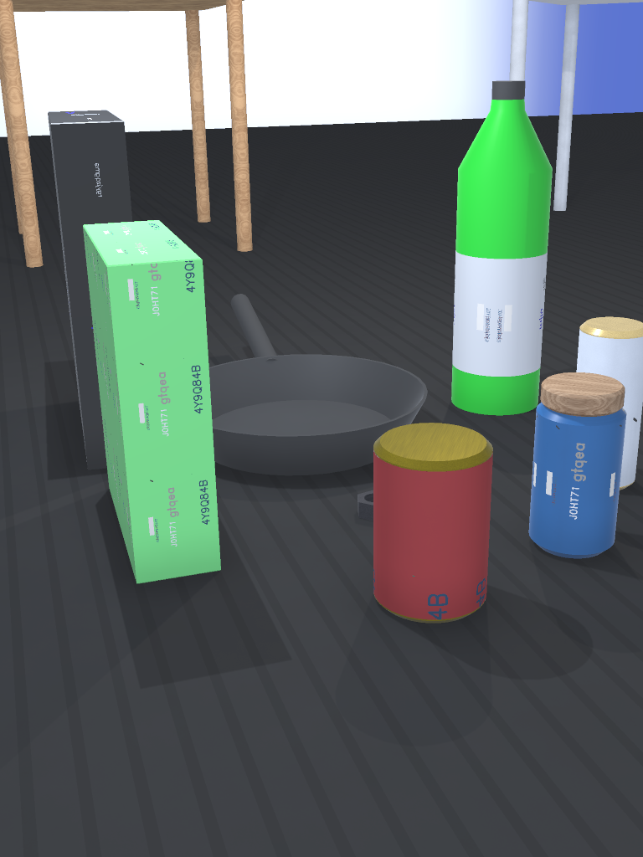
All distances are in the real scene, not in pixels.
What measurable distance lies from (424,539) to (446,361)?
0.581 meters

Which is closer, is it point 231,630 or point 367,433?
point 231,630

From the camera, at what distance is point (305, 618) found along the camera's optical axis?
0.634m

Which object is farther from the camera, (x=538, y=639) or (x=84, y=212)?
(x=84, y=212)

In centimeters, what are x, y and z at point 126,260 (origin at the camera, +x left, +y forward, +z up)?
(12.0, 61.6, 10.4)

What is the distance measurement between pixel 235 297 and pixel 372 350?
0.178 metres

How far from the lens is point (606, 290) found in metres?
1.488

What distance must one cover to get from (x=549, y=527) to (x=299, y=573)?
178mm

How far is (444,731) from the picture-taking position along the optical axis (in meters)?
0.525

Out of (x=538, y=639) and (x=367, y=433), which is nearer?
(x=538, y=639)

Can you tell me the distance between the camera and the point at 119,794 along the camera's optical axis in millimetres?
484

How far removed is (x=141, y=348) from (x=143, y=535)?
0.129 m

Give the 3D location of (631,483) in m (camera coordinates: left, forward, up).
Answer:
(-0.253, 0.811, -0.045)

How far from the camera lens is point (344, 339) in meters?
1.258

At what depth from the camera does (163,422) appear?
64.6 cm

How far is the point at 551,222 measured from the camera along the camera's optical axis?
2.102 meters

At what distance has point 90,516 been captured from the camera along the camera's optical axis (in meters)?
0.781
